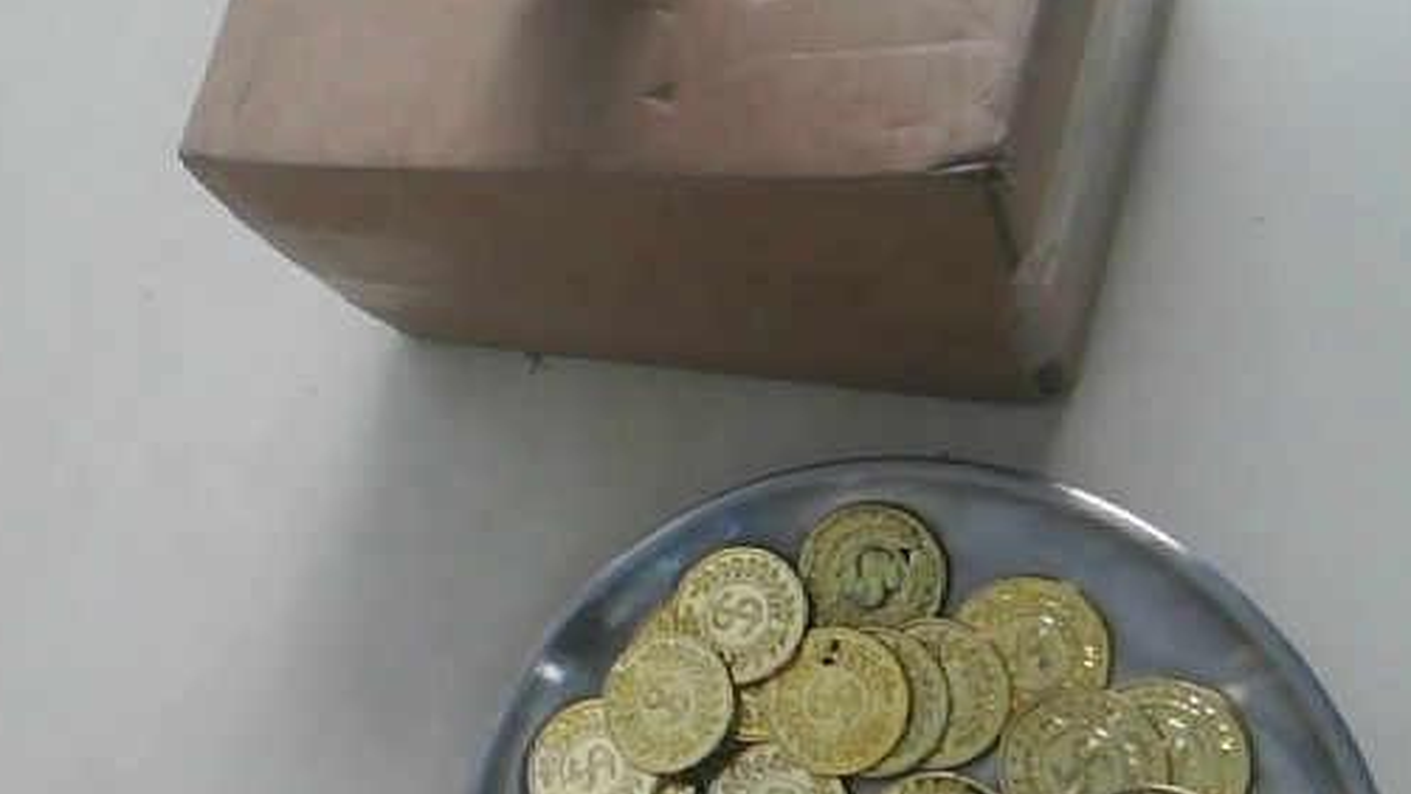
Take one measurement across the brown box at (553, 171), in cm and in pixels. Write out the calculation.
Physical size: about 21.6 cm
Edges: (195, 171), (1122, 171)
Apparent size = 1122 - 195 = 927 px
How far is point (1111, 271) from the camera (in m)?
0.33
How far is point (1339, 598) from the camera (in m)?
0.29
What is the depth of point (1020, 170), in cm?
24.4
